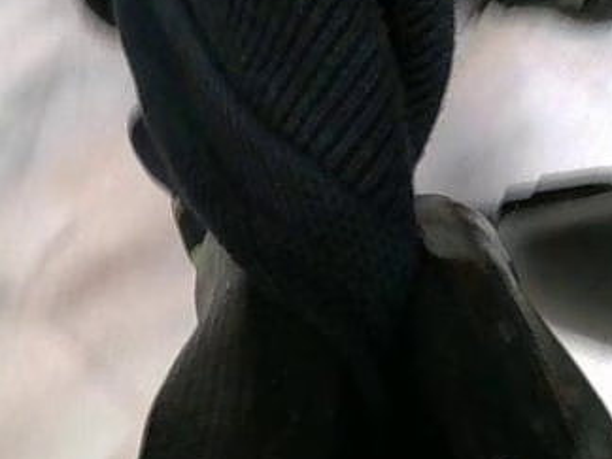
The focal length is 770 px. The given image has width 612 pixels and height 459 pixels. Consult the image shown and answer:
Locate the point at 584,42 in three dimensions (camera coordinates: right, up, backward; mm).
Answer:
(277, 186, -748)

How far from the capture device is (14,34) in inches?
31.63

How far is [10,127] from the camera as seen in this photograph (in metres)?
0.81

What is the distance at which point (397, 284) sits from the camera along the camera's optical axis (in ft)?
0.20

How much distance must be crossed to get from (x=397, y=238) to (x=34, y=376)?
831 millimetres

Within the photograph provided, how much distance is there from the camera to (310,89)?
0.192 ft

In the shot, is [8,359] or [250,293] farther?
[8,359]

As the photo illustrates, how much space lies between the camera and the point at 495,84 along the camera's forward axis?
0.75 meters

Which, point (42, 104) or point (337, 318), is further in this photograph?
point (42, 104)

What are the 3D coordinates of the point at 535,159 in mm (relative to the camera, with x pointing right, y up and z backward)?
(228, 70, -757)

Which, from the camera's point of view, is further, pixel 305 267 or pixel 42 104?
pixel 42 104

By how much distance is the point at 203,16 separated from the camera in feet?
0.20

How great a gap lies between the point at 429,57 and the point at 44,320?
2.663 feet

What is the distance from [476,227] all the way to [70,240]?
0.79m

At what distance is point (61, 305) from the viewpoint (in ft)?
2.66

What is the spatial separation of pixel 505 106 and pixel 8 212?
1.742 ft

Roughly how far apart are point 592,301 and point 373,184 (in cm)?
27.8

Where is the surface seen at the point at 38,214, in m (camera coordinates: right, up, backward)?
(-0.285, 0.016, -0.808)

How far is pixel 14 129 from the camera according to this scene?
80.7cm

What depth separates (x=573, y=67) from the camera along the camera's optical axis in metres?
0.75
